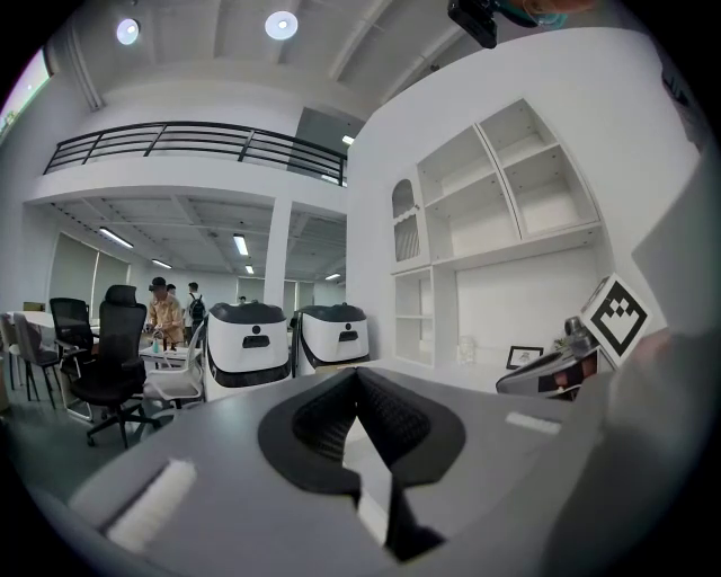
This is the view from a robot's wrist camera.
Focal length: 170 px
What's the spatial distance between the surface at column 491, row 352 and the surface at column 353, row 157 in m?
3.0 m.
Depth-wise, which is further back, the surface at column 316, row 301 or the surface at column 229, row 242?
The surface at column 316, row 301.
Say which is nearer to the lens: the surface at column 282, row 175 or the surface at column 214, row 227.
The surface at column 282, row 175.
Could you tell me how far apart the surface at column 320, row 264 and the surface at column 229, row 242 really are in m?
2.6 m.
